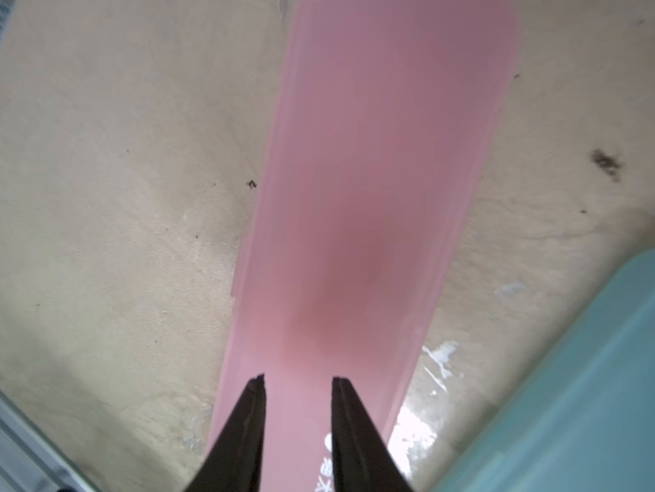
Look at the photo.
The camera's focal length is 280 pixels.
[request] Fingertips to the floor pink case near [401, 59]: how far? Give it in millimetres.
[reply] roughly 120 mm
